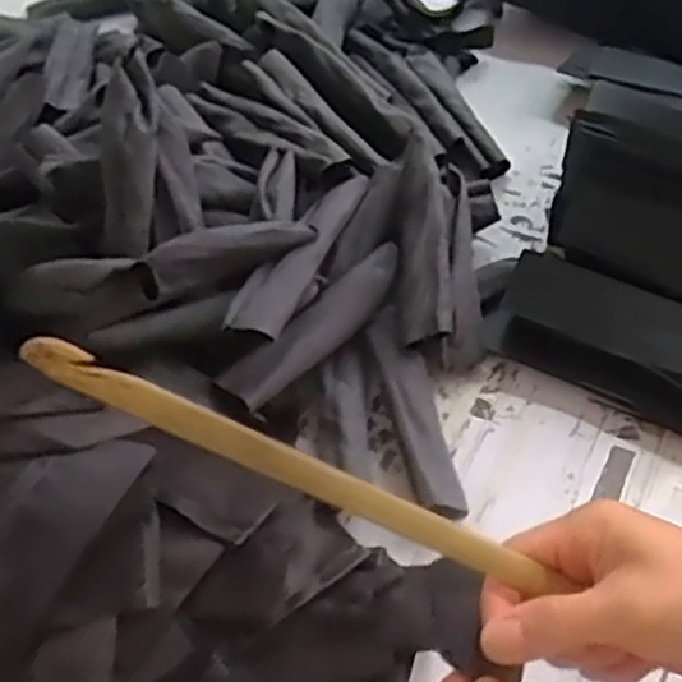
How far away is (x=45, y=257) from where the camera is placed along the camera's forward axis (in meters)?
0.623

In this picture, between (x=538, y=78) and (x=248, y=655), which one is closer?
(x=248, y=655)

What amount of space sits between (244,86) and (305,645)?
1.336 ft

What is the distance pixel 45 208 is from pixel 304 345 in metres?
0.190

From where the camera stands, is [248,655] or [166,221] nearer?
[248,655]

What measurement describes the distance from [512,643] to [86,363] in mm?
192

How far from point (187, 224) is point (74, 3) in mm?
364

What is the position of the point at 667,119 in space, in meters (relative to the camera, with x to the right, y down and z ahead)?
(0.235, -0.160, 0.589)

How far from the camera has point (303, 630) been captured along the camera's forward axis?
0.498 meters

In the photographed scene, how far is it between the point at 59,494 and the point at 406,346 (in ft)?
0.722

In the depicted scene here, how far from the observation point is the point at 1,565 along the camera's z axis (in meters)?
0.494

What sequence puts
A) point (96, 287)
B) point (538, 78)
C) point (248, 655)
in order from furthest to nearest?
point (538, 78), point (96, 287), point (248, 655)

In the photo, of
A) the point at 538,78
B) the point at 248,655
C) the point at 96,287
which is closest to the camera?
the point at 248,655

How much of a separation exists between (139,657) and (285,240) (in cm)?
25.5

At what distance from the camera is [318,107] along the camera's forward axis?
26.43 inches

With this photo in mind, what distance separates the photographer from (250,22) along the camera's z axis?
711 mm

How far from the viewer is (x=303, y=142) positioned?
0.635 m

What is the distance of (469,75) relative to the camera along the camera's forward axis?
76.8 cm

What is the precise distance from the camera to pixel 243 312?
0.558 metres

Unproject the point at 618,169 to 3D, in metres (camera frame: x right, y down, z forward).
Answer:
(0.191, -0.118, 0.568)

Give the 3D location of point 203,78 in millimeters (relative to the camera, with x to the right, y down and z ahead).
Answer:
(-99, -202, 709)

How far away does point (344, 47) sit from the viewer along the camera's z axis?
722 mm
